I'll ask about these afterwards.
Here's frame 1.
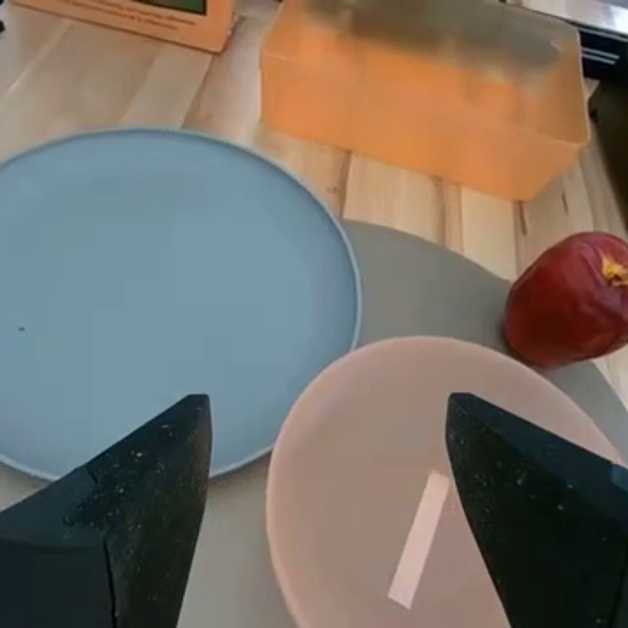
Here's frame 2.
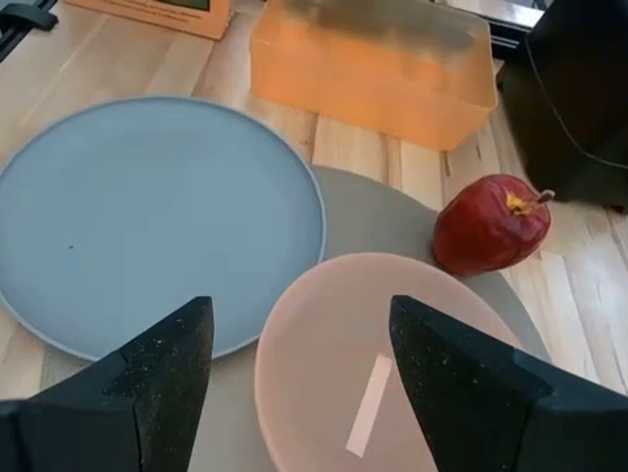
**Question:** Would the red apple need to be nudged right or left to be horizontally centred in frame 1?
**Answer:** Left

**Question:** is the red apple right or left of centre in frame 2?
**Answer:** Right

